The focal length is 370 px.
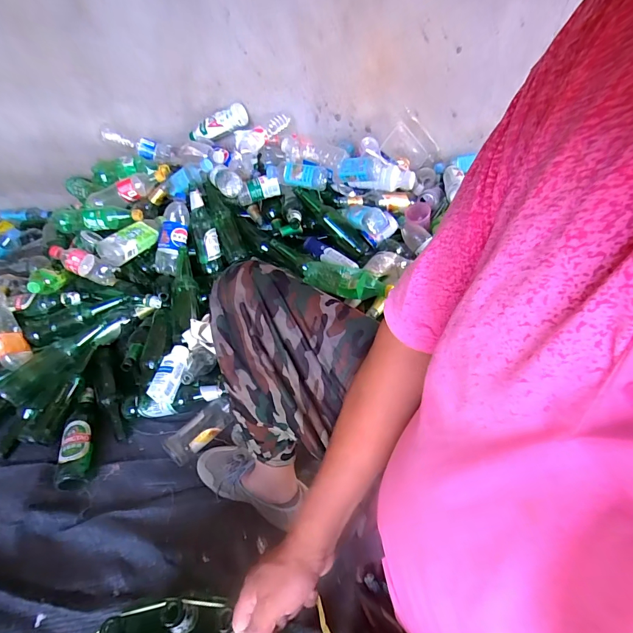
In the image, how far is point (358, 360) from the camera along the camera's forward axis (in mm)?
470

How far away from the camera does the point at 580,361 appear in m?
0.18

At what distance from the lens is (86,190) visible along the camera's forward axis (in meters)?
1.18

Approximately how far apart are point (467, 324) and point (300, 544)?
0.30 metres

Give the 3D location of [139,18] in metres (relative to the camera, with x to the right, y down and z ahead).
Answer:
(-0.444, -0.745, 0.923)

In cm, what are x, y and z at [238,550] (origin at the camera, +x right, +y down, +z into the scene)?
(-15.1, 45.5, 71.8)

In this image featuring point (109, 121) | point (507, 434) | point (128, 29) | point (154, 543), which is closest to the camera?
point (507, 434)

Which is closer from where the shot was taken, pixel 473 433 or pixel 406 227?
pixel 473 433

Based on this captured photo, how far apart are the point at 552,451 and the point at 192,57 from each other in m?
1.22

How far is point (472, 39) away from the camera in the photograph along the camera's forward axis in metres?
1.02

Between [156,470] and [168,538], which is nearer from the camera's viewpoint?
[168,538]

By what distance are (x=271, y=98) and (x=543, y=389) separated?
1.19m

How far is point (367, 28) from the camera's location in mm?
981

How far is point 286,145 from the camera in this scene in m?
1.06

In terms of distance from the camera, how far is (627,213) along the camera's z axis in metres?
0.17

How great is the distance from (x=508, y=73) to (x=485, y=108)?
10.0 cm

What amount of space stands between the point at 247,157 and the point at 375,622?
1.10 metres

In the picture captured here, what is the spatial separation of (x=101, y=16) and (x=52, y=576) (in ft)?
4.14

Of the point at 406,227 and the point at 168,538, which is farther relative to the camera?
the point at 406,227

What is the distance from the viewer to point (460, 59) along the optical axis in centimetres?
105.1

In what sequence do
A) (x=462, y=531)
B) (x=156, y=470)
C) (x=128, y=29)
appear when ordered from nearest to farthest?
(x=462, y=531) → (x=156, y=470) → (x=128, y=29)

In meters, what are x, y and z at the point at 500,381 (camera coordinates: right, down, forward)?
(0.107, 0.038, 0.215)

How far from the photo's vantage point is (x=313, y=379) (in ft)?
1.54
